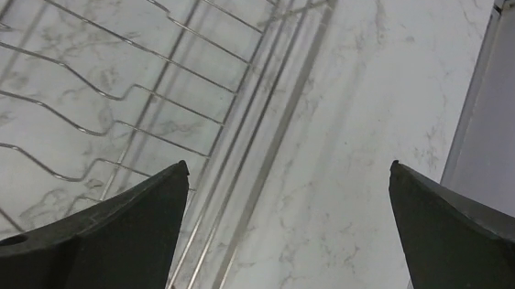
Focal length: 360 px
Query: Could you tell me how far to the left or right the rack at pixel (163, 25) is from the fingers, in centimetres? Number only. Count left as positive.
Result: 10.8
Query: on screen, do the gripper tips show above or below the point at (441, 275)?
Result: above
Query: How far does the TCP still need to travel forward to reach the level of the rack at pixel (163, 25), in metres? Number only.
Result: 0.186
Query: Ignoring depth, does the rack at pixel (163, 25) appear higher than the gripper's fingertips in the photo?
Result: yes
